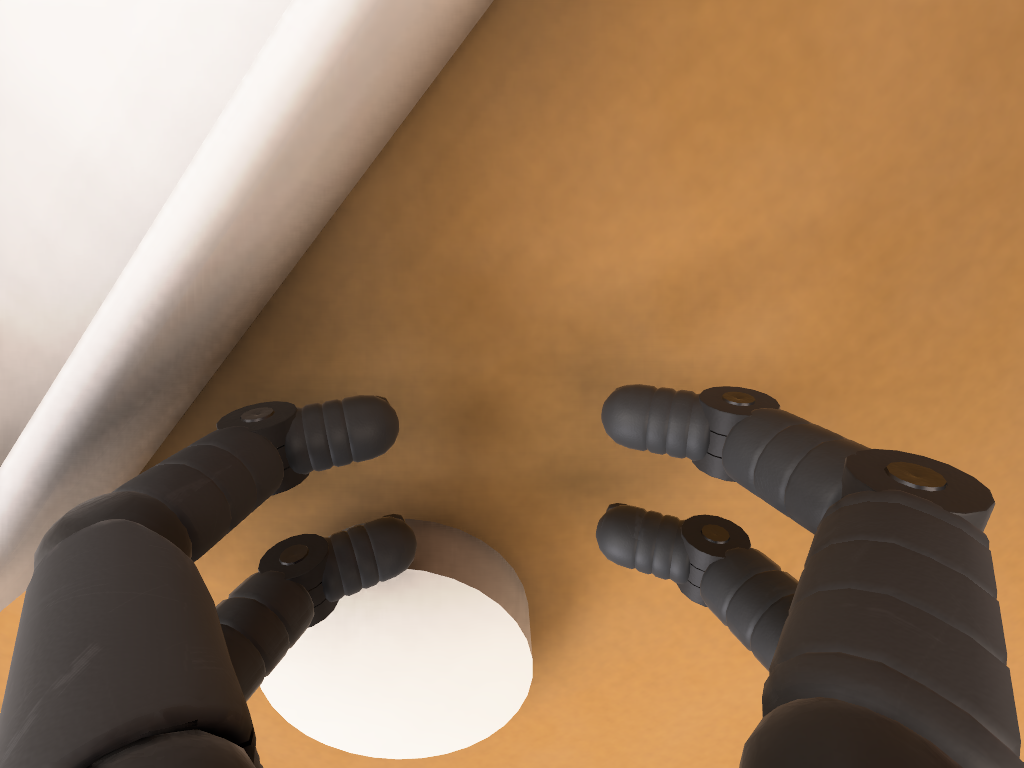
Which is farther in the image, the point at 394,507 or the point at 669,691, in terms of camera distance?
the point at 669,691

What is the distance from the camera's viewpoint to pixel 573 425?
0.142 metres

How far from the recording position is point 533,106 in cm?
10.9

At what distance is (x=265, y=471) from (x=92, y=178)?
8.4 cm

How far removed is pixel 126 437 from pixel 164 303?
50 millimetres

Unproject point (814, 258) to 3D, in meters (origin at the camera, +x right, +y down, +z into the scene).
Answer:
(0.083, -0.035, 0.125)

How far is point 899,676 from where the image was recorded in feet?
0.133

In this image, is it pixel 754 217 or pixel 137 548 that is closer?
pixel 137 548

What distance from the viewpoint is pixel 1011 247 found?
126 millimetres

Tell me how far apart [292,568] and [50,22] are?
0.422 feet

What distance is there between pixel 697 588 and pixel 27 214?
18.6cm

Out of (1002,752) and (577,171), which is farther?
(577,171)

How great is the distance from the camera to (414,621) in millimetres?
137

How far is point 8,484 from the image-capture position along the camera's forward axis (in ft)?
0.265

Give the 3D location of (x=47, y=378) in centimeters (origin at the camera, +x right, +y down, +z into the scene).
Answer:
(-12.7, -0.2, 12.5)

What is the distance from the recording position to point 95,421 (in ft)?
0.264

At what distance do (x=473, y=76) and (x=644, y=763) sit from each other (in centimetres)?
27.5

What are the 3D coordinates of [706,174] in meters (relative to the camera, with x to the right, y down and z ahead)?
(0.050, -0.054, 0.116)

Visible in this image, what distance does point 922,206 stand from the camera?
121 millimetres

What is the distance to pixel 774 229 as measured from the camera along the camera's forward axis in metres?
0.122

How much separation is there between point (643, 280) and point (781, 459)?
0.203 ft

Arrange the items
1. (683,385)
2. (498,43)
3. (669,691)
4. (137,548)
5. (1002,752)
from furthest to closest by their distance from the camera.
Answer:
(669,691) > (683,385) > (498,43) > (137,548) > (1002,752)

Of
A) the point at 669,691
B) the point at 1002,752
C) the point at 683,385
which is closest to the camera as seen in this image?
the point at 1002,752
